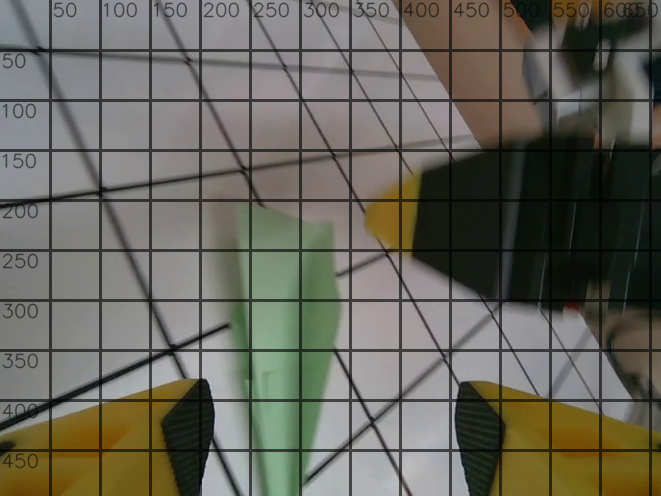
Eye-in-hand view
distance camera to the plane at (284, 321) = 10.6 inches
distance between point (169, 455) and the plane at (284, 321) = 7.7 inches
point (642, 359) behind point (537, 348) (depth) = 5.3 inches
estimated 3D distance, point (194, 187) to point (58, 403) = 5.8 inches
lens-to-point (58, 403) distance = 7.2 inches
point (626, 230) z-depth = 5.2 inches
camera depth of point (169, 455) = 2.8 inches
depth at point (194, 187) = 10.7 inches
